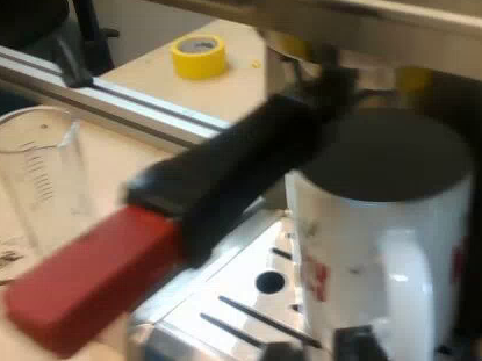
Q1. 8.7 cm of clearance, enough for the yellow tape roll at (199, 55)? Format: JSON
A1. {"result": true}

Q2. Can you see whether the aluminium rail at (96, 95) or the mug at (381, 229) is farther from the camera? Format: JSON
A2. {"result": "aluminium rail"}

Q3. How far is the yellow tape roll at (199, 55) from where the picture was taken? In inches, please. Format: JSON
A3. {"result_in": 28.3}

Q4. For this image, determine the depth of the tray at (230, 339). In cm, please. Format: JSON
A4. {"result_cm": 35.7}

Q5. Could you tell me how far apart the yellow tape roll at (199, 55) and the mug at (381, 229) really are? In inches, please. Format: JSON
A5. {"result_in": 19.1}

